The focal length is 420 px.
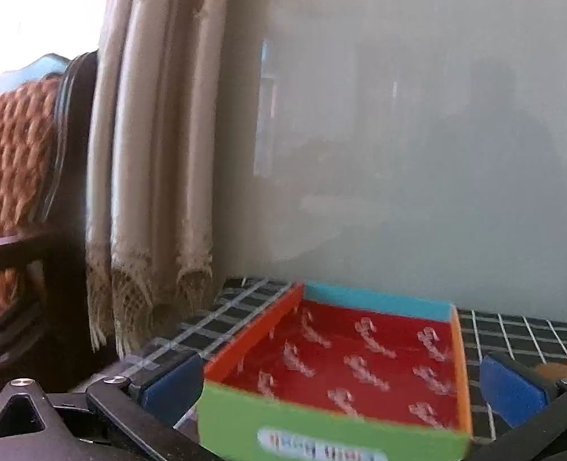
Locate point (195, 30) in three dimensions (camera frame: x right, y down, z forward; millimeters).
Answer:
(-150, -322, 624)

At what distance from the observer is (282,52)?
2.177ft

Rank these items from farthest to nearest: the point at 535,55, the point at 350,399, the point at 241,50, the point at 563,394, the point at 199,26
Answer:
the point at 241,50, the point at 199,26, the point at 535,55, the point at 350,399, the point at 563,394

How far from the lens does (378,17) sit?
1.961 feet

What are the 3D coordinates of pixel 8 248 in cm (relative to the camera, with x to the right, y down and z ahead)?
(-42.1, 2.0, 54.2)

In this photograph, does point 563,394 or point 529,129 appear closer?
point 563,394

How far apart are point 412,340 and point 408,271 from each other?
205 mm

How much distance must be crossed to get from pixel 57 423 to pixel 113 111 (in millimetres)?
614

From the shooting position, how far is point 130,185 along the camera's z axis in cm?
60.7

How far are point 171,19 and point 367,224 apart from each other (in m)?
0.459

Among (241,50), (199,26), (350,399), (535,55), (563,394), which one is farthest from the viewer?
(241,50)

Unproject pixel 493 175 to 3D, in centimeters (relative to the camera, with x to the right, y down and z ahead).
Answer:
(30.2, -8.4, 55.7)

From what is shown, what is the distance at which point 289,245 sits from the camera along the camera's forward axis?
0.694m

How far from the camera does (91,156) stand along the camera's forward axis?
23.92 inches

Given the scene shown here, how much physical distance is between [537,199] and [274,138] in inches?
16.69

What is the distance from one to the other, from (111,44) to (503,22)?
60.4 cm

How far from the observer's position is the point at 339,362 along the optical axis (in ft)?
1.304

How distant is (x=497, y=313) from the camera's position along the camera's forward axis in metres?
0.570

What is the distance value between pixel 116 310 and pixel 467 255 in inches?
21.59

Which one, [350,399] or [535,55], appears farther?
[535,55]

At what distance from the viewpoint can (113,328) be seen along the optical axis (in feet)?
2.109

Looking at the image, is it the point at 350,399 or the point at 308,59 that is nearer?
the point at 350,399

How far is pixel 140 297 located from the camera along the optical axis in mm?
633
